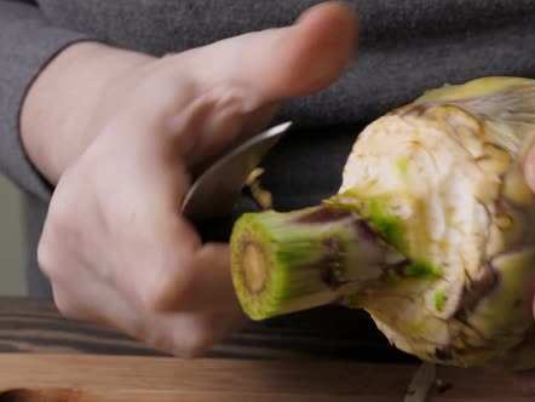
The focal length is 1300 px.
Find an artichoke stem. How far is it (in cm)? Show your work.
Pixel: (306, 259)
Edge pixels: (231, 266), (403, 257)
Size in pixels = sqrt((403 - 231)^2 + (266 - 257)^2) = 172 px
Actual size ≈ 4.9 cm
Distance = focal length * actual size / size in pixels = 1300 * 4.9 / 172 = 37.0 cm
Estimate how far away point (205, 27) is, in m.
0.56
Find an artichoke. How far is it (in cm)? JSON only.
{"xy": [441, 227], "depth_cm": 38.5}
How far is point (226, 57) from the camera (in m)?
0.42
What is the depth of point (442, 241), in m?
0.39
